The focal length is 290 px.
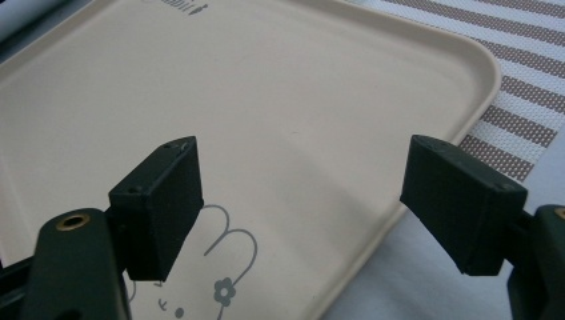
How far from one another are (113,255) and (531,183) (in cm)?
16.2

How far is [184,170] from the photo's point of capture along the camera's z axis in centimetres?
8.8

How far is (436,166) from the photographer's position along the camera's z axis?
0.085m

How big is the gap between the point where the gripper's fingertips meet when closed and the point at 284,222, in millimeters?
41

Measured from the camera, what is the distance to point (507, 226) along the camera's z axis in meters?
0.070

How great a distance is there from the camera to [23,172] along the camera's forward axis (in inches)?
8.44

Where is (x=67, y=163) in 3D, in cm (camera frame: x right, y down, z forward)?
(-15.5, 0.3, 20.8)

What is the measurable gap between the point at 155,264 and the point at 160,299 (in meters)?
0.082

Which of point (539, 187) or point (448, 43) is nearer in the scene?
point (539, 187)

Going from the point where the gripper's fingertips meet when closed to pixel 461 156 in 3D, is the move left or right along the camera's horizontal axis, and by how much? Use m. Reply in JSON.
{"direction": "right", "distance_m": 0.043}

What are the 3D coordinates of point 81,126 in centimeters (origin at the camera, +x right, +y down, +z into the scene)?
(-15.7, -2.6, 22.6)

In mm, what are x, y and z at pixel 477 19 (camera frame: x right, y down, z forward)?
(127, -91, 186)

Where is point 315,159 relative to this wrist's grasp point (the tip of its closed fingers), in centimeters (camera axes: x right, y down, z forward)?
(0.9, -0.7, 4.6)

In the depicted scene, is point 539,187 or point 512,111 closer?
point 539,187

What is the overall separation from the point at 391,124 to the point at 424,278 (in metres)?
0.078

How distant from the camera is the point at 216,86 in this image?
210mm

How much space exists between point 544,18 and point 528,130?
0.280ft

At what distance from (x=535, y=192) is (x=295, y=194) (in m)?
0.107

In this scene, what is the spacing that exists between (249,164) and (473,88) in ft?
0.424

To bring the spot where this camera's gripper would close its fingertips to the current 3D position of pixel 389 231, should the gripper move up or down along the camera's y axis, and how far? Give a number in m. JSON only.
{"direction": "down", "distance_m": 0.024}

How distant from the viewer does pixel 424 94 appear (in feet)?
0.533

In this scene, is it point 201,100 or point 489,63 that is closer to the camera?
point 489,63

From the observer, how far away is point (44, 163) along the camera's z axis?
0.214 meters

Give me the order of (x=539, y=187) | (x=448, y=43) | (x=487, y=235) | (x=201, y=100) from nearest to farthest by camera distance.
(x=487, y=235) < (x=539, y=187) < (x=448, y=43) < (x=201, y=100)

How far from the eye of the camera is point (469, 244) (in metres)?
0.074

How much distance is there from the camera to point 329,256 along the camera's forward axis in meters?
0.130

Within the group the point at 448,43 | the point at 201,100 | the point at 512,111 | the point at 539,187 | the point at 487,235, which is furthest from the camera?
the point at 201,100
